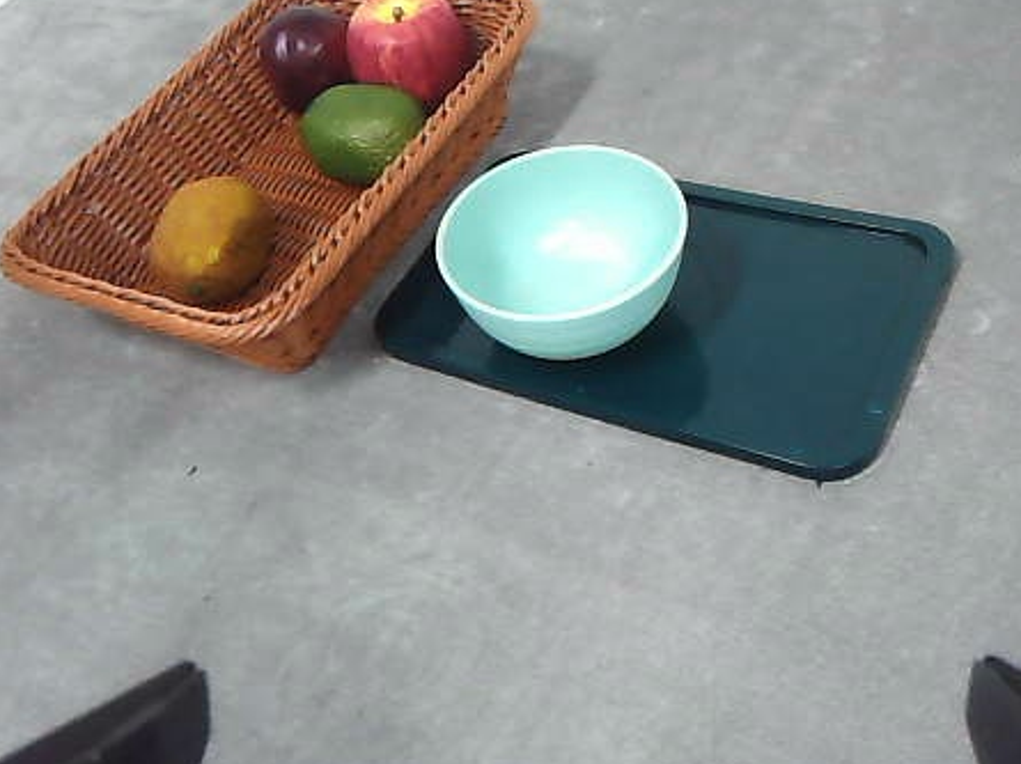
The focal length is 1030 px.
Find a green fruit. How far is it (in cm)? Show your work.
Location: (365, 127)
Opposite edges: (319, 167), (392, 88)
Size in the image = sqrt((392 - 319)**2 + (167 - 88)**2) = 108 px
Real size ~ 6.0 cm
Distance = focal length * real size / size in the image = 1030 * 6.0 / 108 = 57.2 cm
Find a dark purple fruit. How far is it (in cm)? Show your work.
Location: (306, 53)
Opposite edges: (269, 71), (346, 35)
Size in the image = sqrt((346 - 269)**2 + (71 - 35)**2) = 85 px
Real size ~ 5.2 cm
Distance = focal length * real size / size in the image = 1030 * 5.2 / 85 = 63.0 cm
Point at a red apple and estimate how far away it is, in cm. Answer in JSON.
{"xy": [411, 40], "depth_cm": 57.9}
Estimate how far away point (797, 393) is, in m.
0.47
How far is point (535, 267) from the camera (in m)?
0.53
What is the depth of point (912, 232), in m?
0.52
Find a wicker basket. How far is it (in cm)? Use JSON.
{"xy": [113, 207], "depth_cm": 58.4}
